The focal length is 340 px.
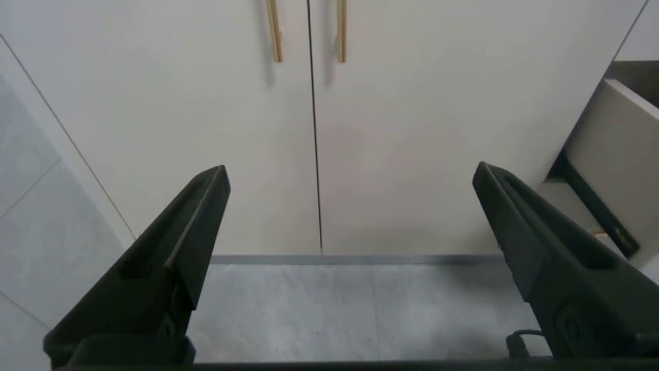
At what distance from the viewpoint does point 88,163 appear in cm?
56.5

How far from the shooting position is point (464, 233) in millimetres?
682

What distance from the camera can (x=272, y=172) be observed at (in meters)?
0.569

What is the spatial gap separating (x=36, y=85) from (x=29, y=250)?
24.3cm

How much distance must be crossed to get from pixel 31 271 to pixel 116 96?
296 mm

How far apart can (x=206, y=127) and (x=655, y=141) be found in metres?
0.603

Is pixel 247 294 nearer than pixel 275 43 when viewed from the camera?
No

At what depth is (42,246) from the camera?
0.523 meters

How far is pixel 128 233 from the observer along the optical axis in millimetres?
686

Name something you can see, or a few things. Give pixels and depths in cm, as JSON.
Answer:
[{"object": "grey floor", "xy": [340, 308], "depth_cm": 75.4}, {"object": "double cabinet doors", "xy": [206, 123], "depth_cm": 50.4}]

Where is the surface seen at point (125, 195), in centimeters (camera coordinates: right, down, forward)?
(-36.7, 1.3, 61.1)

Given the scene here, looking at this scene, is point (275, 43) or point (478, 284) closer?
point (275, 43)

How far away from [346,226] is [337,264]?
199mm

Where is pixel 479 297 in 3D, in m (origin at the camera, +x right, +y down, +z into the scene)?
(0.348, 0.250, 0.767)

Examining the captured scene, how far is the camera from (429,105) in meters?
0.485

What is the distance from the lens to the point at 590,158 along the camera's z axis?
1.684ft

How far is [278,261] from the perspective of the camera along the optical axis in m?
0.824

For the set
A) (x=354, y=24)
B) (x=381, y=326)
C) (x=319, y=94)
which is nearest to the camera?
(x=354, y=24)
